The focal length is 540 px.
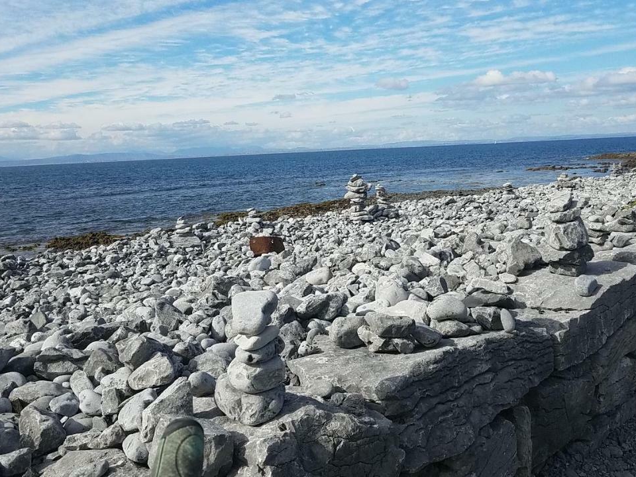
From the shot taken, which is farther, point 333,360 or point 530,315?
point 530,315

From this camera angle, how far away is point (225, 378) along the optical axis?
458 cm

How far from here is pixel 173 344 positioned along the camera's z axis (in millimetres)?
6592

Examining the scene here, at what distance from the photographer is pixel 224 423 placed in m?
4.37

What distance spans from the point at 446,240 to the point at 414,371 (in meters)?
8.39

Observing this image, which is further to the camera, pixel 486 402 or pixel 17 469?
pixel 486 402

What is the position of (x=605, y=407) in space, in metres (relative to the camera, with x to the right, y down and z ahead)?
(3.88, 2.29, 7.16)

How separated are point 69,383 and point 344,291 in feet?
14.6

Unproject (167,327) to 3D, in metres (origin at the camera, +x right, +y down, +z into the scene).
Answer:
(-2.25, 1.33, 8.05)

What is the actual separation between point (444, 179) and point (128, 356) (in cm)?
6574

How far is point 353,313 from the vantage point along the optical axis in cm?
730

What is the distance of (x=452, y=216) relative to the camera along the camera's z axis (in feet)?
85.6

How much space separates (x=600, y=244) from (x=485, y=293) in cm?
362

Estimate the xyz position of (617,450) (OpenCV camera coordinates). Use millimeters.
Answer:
(4017, 2835, 7103)

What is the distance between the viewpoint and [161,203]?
5204 centimetres

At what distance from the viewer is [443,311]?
5740mm

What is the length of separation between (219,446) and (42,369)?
362 centimetres

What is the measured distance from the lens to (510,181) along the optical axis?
5791cm

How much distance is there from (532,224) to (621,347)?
8025 mm

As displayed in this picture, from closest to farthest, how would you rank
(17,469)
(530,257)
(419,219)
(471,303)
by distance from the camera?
1. (17,469)
2. (471,303)
3. (530,257)
4. (419,219)

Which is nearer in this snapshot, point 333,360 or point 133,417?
point 133,417

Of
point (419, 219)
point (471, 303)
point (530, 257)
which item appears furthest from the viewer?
point (419, 219)

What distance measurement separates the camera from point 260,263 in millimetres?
15342
